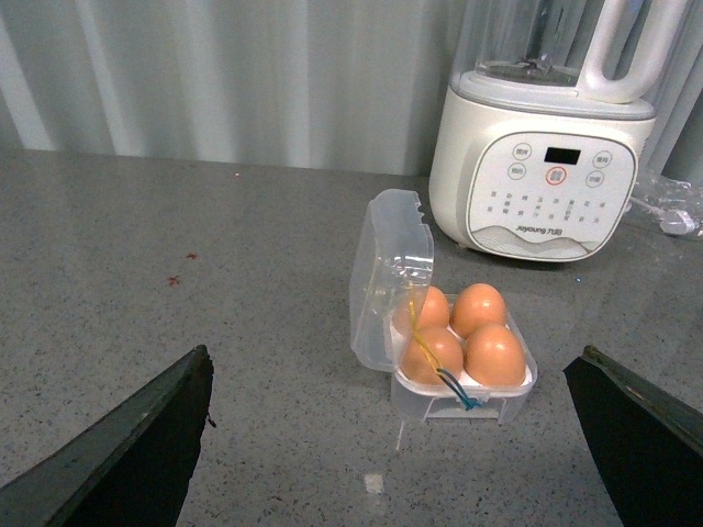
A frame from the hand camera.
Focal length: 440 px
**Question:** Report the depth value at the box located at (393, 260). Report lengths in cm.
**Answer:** The depth is 24.2 cm.

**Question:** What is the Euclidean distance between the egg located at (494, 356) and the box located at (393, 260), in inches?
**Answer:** Estimated: 4.0 in.

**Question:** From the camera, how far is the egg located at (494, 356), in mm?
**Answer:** 283 mm from the camera.

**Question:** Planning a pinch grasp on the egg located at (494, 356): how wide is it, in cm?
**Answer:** I'd put it at 3.8 cm.

